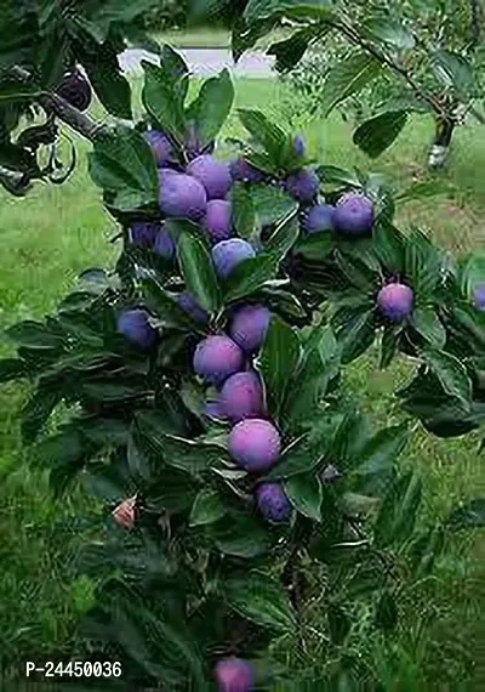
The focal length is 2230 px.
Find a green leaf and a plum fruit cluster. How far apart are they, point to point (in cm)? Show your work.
Green leaf: at (278, 362), depth: about 178.4 cm
Plum fruit cluster: at (244, 319), depth: about 184.6 cm
Offset across the image: about 4.4 cm
Depth offset = 184.6 - 178.4 = 6.2 cm
Total distance = sqrt(offset across the image^2 + depth offset^2) = sqrt(4.4^2 + 6.2^2) = 7.6 cm
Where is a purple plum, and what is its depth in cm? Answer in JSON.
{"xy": [255, 444], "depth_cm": 175.5}
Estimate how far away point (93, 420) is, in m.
2.088
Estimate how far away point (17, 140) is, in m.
2.358
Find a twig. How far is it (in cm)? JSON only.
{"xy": [64, 111], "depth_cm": 214.4}
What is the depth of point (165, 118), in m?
1.934
